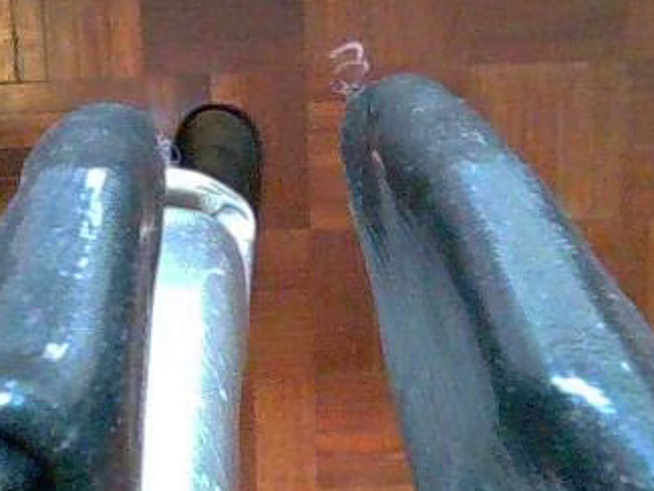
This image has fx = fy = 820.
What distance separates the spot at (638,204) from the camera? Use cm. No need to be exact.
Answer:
71
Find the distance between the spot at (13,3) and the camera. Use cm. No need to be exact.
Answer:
62
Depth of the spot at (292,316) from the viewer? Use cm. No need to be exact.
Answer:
70
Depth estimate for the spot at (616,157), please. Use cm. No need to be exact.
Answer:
70
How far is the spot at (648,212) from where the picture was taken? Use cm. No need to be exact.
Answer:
71
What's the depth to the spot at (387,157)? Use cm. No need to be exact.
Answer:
8
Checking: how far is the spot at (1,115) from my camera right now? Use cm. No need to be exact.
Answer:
64
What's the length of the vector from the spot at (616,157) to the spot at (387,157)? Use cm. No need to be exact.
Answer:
66
